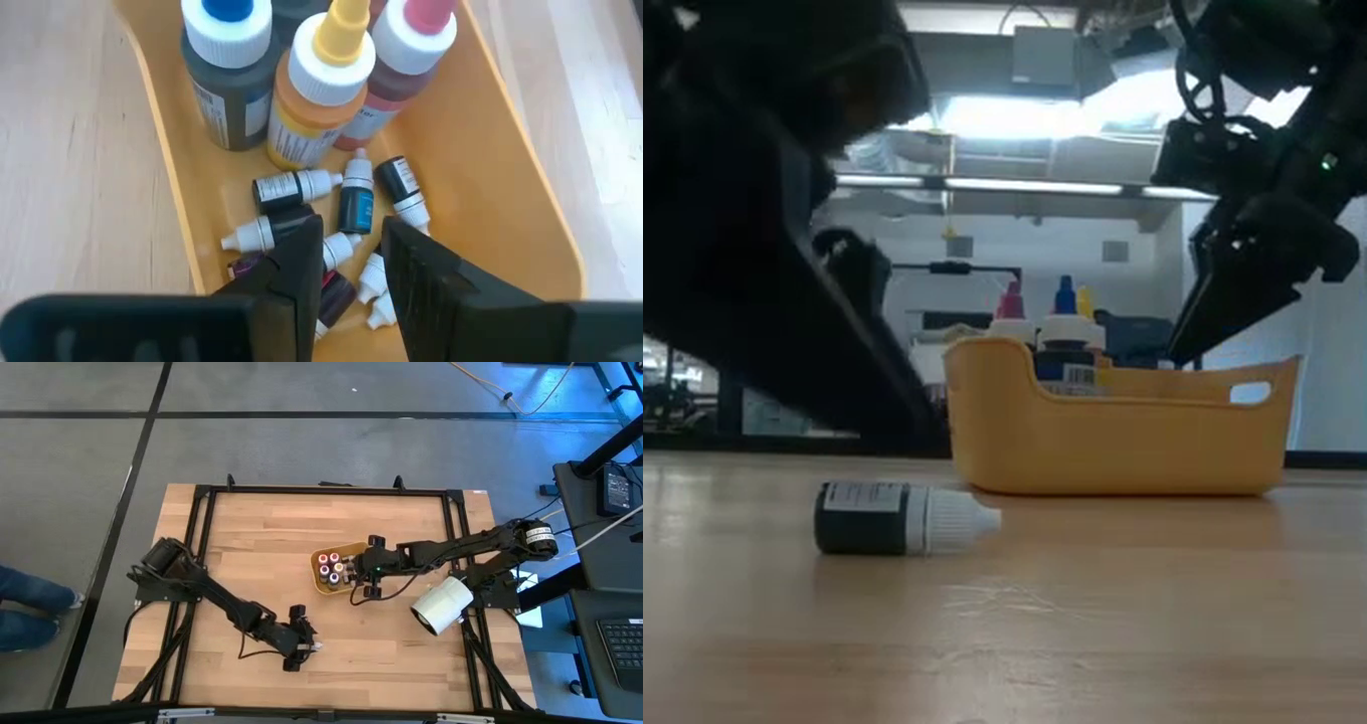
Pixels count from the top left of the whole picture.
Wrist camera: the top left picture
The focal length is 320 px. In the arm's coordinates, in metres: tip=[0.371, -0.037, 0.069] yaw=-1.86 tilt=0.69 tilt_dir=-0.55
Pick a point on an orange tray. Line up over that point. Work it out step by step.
Orange tray: at (523, 172)
Going straight down, the gripper lands at: (312, 254)
Gap right in the picture ~ 0.077 m
Gap up in the picture ~ 0.029 m
Picture right, in the arm's axes = (cos(yaw), sin(yaw)) = (cos(-1.86), sin(-1.86)) = (-0.285, -0.958)
Picture up, in the arm's axes = (-sin(yaw), cos(yaw)) = (0.958, -0.285)
Move = gap right * picture right + gap up * picture up = 0.077 * (-0.285, -0.958) + 0.029 * (0.958, -0.285) = (0.006, -0.082) m
New position = tip + move = (0.371, -0.037) + (0.006, -0.082) = (0.377, -0.119) m
Length of the move = sqrt(0.006**2 + (-0.082)**2) = 0.082 m
Lined up to begin with (within 0.02 m)? 0.082 >= 0.02, so no
